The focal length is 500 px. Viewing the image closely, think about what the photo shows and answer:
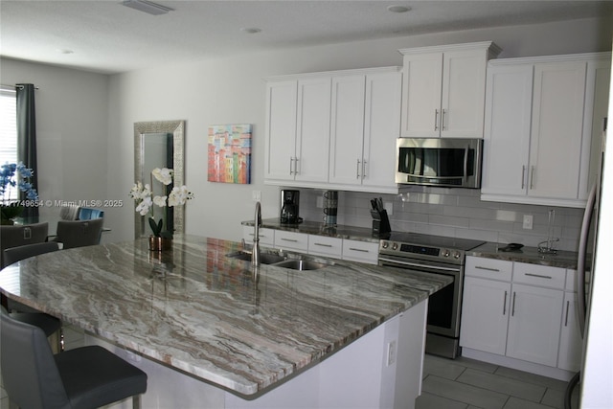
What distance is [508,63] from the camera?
3.86 meters

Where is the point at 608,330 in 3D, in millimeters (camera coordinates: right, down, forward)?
(683, 286, 1123)

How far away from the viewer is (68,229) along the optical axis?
461cm

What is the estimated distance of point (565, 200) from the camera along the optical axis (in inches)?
146

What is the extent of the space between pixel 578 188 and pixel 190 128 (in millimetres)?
4636

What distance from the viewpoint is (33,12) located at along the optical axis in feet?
14.0

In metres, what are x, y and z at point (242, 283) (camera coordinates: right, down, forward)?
(-0.34, 0.42, 2.64)

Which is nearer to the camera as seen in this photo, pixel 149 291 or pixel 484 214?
pixel 149 291

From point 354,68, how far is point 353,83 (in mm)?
478

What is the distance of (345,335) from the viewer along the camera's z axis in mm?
1897

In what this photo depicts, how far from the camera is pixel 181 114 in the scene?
6617mm

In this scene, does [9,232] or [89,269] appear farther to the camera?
[9,232]

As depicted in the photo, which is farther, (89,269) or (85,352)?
(89,269)

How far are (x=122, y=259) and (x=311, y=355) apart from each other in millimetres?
1918

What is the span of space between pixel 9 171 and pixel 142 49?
1997 mm

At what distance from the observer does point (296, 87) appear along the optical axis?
16.4 feet

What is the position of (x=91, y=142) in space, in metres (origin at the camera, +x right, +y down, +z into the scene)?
(-3.21, -0.93, 7.41)

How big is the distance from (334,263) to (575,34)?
108 inches

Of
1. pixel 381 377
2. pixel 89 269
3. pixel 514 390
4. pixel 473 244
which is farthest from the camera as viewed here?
pixel 473 244

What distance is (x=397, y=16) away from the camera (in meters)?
4.08

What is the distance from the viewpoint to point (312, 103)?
4.90 meters

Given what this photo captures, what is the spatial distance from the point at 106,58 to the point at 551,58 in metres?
5.07

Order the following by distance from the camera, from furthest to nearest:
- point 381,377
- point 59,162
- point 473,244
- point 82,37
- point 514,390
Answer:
point 59,162
point 82,37
point 473,244
point 514,390
point 381,377
